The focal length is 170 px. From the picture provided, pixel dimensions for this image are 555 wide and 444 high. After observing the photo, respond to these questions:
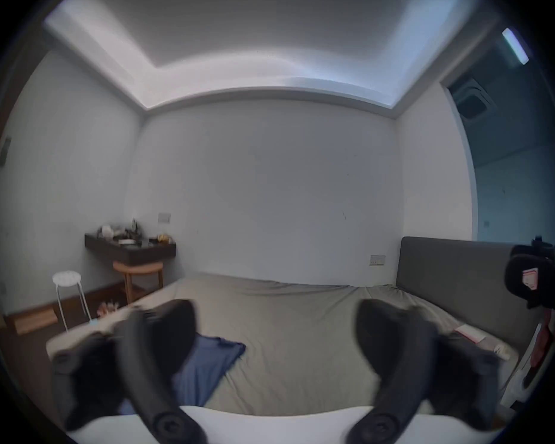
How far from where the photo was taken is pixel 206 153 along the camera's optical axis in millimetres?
1556

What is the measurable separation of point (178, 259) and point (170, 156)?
114.1cm

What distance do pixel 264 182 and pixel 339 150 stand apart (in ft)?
2.57

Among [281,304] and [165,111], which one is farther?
[165,111]

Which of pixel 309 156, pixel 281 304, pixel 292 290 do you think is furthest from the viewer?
pixel 309 156

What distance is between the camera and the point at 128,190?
63.19 inches

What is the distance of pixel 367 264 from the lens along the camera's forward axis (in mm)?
1434

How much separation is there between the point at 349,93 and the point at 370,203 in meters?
1.21

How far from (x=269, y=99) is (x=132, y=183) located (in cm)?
193.4

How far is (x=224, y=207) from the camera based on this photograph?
1523mm

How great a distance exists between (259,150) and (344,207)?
96.1 cm

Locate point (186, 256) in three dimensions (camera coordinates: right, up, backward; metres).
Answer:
(-0.915, -0.345, -1.531)

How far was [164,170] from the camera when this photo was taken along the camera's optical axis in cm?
158.1

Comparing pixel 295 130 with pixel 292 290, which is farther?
pixel 295 130

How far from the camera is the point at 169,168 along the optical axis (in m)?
1.58

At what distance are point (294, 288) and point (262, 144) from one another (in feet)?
4.41

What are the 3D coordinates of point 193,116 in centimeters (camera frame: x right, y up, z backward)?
(-98.2, 123.7, -159.2)

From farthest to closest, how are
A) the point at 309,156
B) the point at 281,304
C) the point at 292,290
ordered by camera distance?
1. the point at 309,156
2. the point at 292,290
3. the point at 281,304

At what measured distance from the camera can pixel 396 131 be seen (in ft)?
4.74

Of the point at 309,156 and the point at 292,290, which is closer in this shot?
the point at 292,290

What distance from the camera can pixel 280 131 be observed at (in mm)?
1517

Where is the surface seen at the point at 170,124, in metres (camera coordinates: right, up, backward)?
(-1.335, 1.223, -1.611)

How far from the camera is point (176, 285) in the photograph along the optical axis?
43.02 inches
